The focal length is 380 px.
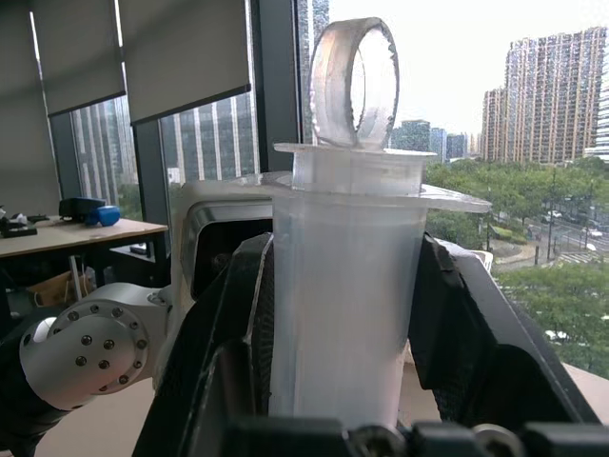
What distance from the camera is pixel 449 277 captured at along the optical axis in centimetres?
7.2

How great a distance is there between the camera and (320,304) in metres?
0.082

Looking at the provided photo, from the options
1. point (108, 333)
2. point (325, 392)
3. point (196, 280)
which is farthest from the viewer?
point (108, 333)

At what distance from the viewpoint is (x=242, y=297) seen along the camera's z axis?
0.223ft

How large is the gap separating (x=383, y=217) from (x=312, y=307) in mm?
25

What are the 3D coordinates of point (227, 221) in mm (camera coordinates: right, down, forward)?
(-24, -2, 125)

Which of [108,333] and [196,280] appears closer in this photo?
[196,280]

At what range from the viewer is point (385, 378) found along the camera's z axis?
0.284 feet

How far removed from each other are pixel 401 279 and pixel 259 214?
2.34 inches

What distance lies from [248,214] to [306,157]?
2.12 inches

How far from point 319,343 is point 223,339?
0.101 feet

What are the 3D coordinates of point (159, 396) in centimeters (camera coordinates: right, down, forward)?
(-2.1, 2.5, 5.6)

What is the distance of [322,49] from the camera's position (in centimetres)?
7.4

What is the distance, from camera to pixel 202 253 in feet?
0.411

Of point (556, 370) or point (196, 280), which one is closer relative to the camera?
point (556, 370)

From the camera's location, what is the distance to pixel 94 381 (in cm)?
21.1

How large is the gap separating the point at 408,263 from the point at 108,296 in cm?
19.8

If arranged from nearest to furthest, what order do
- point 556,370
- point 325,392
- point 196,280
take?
1. point 556,370
2. point 325,392
3. point 196,280

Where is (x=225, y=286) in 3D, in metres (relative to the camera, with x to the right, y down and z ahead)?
(-0.014, 0.011, 0.072)

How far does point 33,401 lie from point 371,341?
8.61 inches

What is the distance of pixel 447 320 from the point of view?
7.0cm

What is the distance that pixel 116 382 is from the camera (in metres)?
0.221
